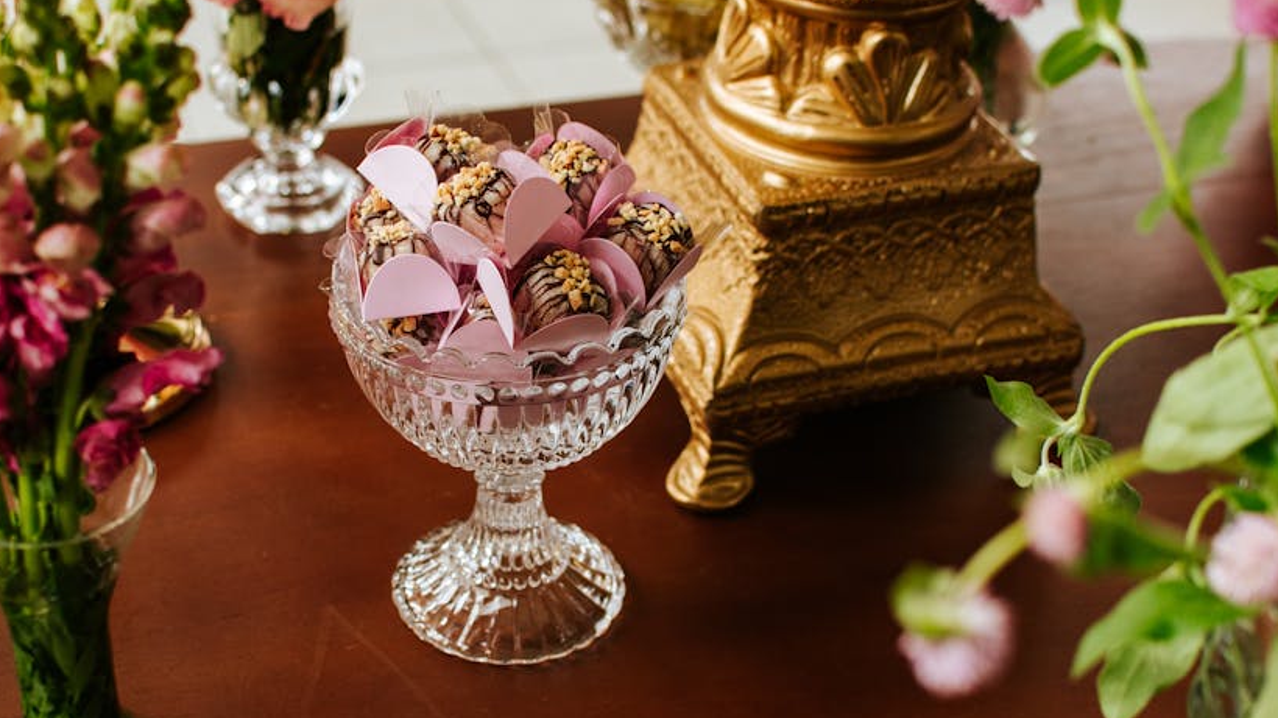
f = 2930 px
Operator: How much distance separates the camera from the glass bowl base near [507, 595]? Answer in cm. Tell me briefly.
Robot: Looks like 109.4cm.
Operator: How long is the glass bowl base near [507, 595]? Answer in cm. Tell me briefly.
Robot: 8.6cm.
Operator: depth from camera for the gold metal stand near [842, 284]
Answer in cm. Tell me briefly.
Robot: Estimated at 117.1cm.
